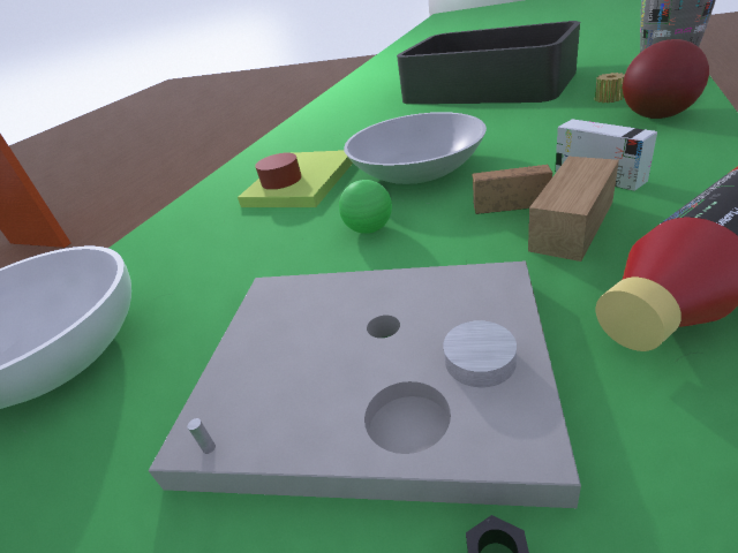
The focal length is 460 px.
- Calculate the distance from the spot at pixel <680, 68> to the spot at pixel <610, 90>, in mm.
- 98 mm.
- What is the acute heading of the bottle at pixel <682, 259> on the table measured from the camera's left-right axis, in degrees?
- 36°.
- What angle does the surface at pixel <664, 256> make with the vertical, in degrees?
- 66°.
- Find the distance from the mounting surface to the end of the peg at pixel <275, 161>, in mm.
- 20 mm.
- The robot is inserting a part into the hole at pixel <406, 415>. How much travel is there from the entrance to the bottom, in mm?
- 10 mm.
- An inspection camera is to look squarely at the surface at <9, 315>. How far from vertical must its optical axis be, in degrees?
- 48°.
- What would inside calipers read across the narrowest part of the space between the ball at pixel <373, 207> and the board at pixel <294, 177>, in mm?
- 53 mm.
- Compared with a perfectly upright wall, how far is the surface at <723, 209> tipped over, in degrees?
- 88°.
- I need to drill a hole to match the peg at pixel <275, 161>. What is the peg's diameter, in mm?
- 40 mm.
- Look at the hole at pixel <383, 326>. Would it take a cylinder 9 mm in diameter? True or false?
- True.
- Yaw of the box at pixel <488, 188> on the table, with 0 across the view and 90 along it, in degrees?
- 5°.
